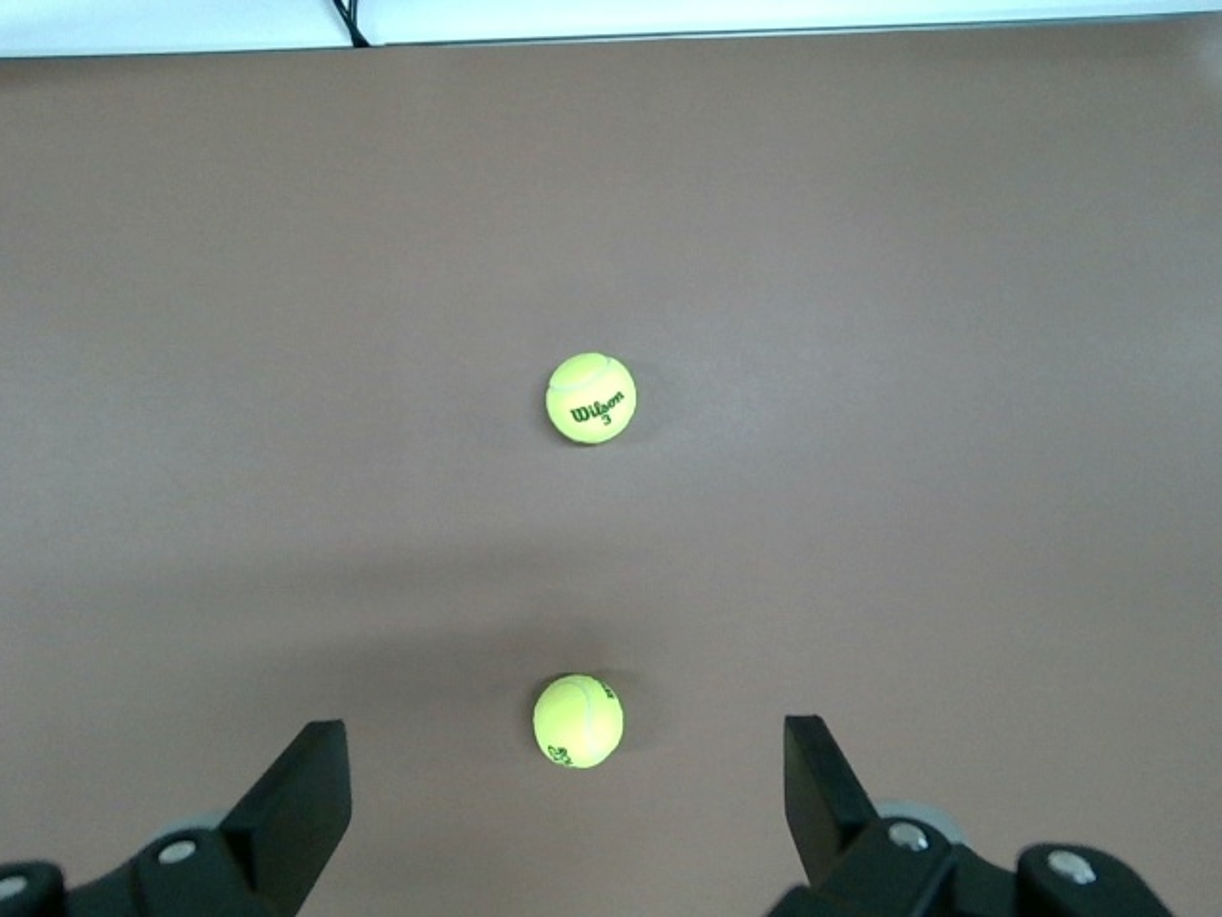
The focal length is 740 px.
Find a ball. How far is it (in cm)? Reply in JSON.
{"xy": [592, 390], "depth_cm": 53.3}
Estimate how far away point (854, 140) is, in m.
0.598
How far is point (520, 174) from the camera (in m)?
0.590
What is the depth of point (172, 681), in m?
0.583
